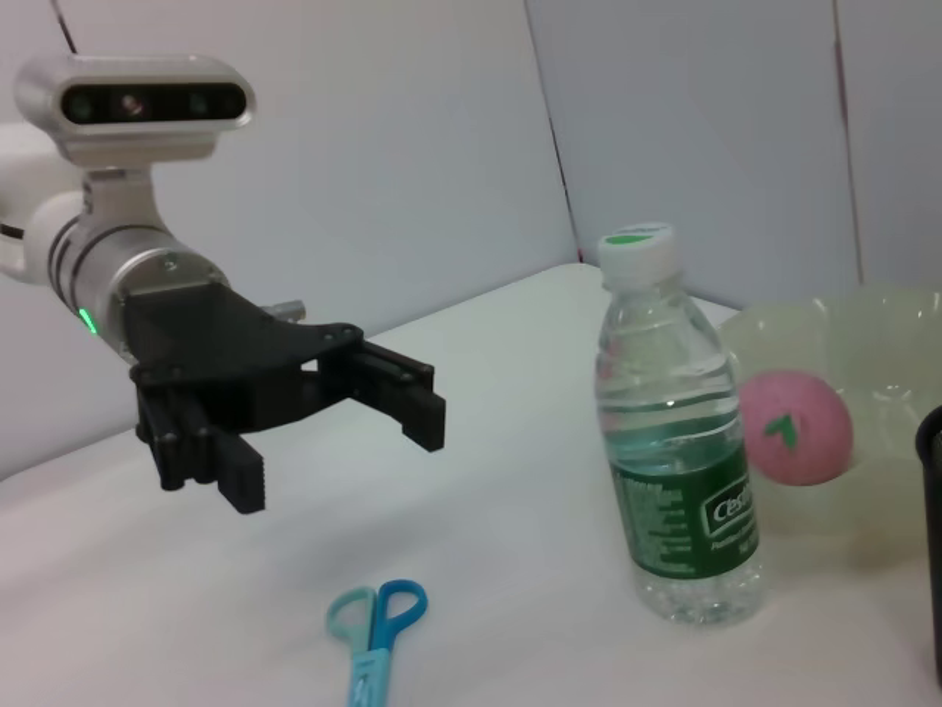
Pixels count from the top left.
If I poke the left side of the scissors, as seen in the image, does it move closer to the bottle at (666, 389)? yes
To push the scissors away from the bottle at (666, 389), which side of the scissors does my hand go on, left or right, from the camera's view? right
